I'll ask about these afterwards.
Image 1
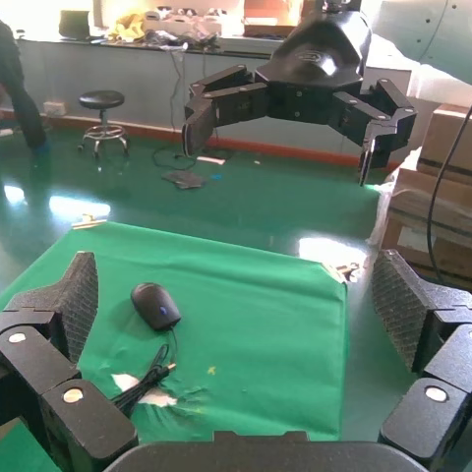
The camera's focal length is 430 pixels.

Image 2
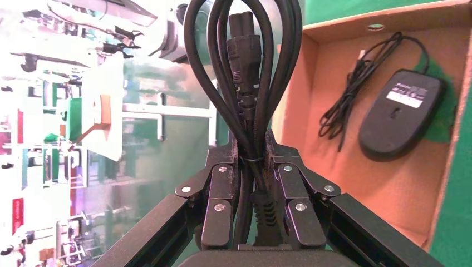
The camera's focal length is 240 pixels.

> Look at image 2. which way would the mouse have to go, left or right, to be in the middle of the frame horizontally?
Left
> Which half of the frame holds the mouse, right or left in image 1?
Left
